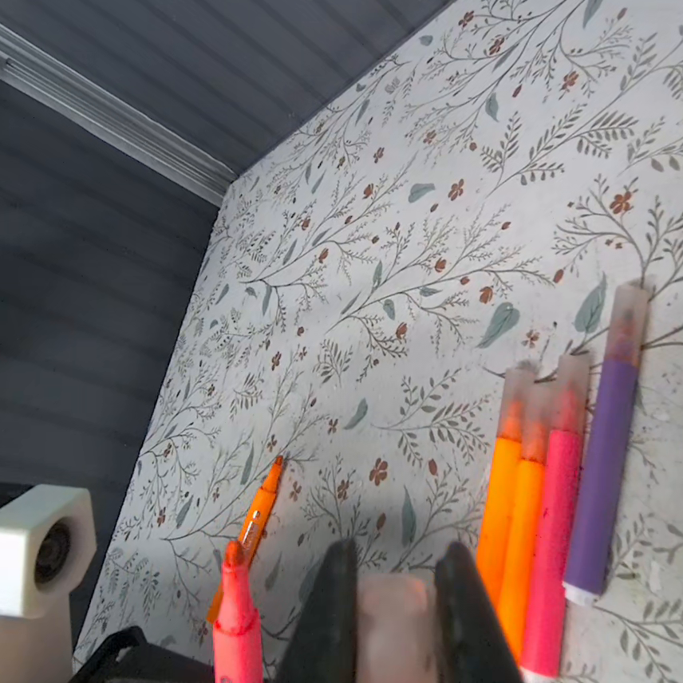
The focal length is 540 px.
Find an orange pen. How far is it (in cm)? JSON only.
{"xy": [266, 493], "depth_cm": 41.6}
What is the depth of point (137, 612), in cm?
50.5
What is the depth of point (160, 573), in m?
0.50
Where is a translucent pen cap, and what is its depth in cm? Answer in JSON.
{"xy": [521, 377], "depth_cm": 29.8}
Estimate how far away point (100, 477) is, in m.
0.68
